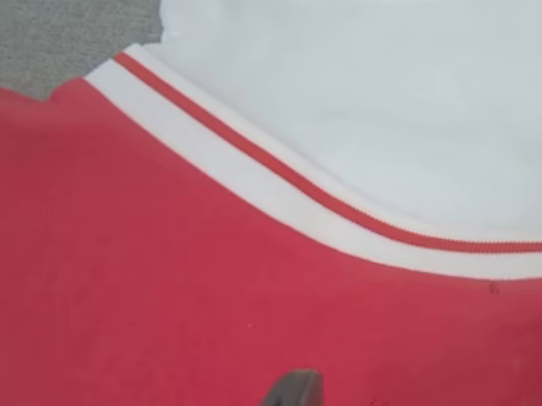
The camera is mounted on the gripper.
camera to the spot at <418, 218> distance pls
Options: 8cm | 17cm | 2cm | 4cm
17cm
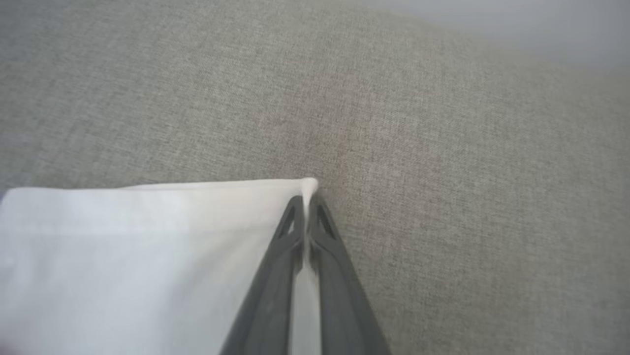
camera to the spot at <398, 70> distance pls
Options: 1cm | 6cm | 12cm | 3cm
12cm
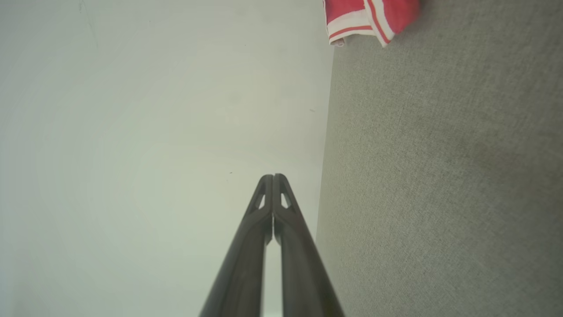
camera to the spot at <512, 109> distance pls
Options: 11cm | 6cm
11cm
